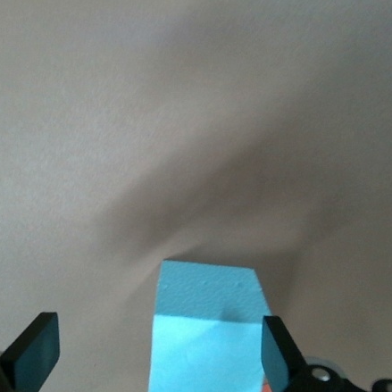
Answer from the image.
Estimate the camera's range to the light blue cube near (207, 332). (Unit: m)
0.169

Estimate the camera's range to pixel (77, 390). (Unit: m)
0.249

Estimate the camera's range to pixel (362, 126). (Unit: m)
0.200

